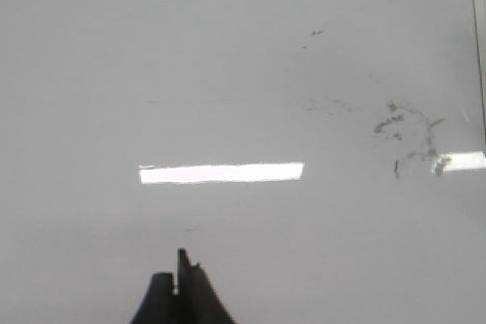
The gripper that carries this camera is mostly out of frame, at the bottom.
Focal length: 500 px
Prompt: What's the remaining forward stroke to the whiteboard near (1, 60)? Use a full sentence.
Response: Along the gripper's pointing direction, the whiteboard near (1, 60) lies ahead of the fingertips by 307 mm.

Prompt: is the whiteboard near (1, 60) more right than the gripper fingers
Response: No

